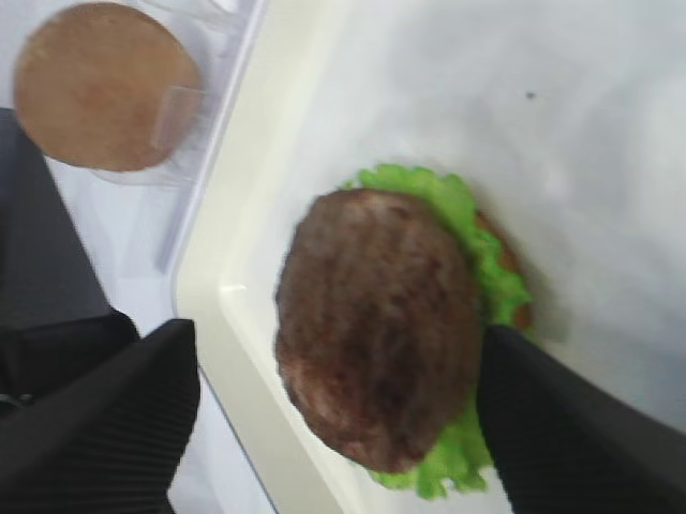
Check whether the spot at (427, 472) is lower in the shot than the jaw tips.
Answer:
yes
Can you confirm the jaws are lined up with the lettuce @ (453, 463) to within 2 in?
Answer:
no
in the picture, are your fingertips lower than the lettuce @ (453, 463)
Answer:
no
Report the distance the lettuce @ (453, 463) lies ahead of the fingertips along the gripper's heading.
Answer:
0.025 m
